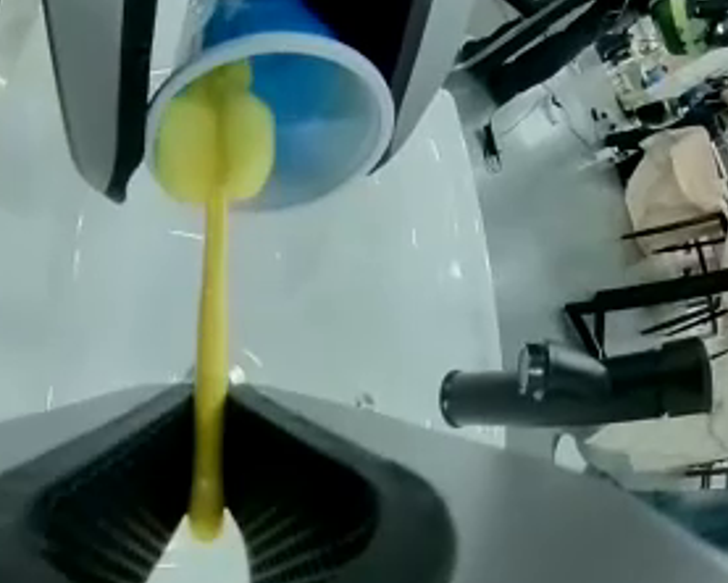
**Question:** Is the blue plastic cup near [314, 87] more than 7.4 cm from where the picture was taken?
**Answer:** yes

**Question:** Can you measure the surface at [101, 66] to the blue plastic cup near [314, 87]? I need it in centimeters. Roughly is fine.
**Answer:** 7 cm

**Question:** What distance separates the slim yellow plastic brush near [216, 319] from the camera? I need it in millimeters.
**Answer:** 112 mm

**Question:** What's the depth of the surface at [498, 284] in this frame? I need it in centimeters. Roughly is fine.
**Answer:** 148 cm

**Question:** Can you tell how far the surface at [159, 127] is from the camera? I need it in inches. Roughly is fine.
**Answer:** 4 in

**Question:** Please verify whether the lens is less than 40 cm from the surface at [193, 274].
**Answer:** yes

